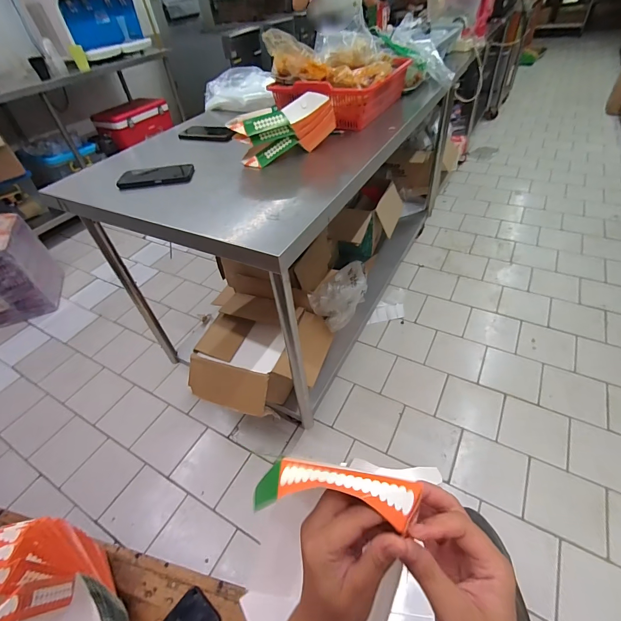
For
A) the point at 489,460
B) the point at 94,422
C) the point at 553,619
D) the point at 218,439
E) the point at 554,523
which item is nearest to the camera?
the point at 553,619

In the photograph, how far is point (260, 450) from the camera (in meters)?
1.226

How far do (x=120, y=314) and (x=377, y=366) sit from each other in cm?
136.9

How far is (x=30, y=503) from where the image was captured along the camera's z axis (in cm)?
117.0

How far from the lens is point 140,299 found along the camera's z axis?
1124 mm

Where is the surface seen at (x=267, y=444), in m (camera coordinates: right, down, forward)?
(-0.156, 0.486, 1.234)

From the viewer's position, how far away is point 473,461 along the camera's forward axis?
3.658 feet

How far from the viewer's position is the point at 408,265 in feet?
6.110

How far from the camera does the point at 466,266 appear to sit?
1829 millimetres

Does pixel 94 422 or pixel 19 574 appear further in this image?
pixel 94 422

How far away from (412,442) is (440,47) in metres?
1.644

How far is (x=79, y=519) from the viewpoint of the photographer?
1092mm

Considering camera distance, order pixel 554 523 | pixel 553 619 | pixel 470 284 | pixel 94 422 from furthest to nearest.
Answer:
pixel 470 284, pixel 94 422, pixel 554 523, pixel 553 619

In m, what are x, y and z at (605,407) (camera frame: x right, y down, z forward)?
(1.046, 0.342, 1.208)

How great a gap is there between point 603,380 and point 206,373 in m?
1.450

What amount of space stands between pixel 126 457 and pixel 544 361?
1.654 metres

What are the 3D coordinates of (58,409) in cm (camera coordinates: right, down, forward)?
(-106.4, 42.0, 144.2)

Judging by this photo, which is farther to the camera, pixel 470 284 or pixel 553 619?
pixel 470 284

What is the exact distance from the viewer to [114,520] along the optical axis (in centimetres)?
110.3

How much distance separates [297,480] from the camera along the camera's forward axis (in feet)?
0.805

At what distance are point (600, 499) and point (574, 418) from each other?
0.266 metres

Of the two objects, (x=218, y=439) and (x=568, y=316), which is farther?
(x=568, y=316)

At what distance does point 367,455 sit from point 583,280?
4.639ft
